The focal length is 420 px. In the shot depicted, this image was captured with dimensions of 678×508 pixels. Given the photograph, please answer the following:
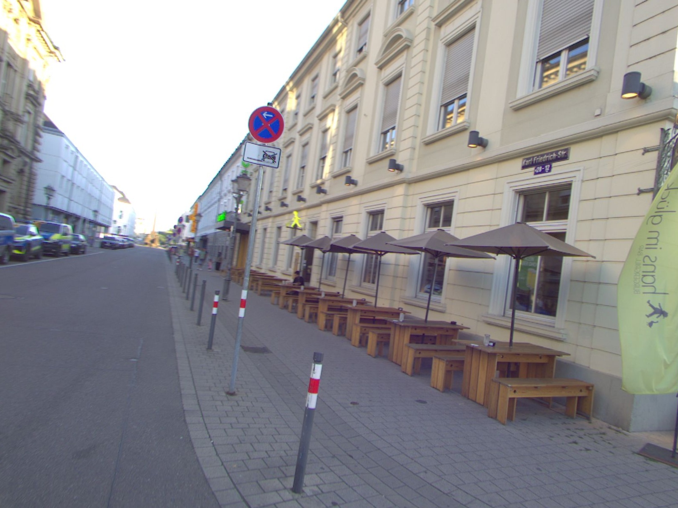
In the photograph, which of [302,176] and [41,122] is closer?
[302,176]

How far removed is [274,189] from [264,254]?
3773 mm

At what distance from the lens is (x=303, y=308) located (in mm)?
12215

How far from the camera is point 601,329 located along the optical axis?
18.9 ft

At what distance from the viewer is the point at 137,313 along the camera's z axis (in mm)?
9378

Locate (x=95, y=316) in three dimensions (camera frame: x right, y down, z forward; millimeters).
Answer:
(-4725, 1172, 8149)

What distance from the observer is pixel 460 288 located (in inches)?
339

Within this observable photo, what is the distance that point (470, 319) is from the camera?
8193 mm

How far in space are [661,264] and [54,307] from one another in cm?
996

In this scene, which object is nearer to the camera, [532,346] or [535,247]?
[535,247]

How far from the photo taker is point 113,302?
1046 centimetres

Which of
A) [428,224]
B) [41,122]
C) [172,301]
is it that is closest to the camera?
[428,224]

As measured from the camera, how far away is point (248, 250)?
2981 cm

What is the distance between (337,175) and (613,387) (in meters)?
11.6

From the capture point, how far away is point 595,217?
6.10 meters

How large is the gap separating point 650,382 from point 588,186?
3.03 m

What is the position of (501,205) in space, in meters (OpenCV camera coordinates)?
(3.06, -0.87, 7.87)

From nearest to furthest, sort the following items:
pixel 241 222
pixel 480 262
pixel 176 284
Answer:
pixel 480 262 < pixel 176 284 < pixel 241 222

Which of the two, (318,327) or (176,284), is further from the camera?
(176,284)

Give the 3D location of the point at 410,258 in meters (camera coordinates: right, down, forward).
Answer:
(1.80, 0.12, 10.47)

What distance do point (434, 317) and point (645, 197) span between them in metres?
4.73

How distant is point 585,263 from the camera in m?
6.15

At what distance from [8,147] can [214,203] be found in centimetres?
2696
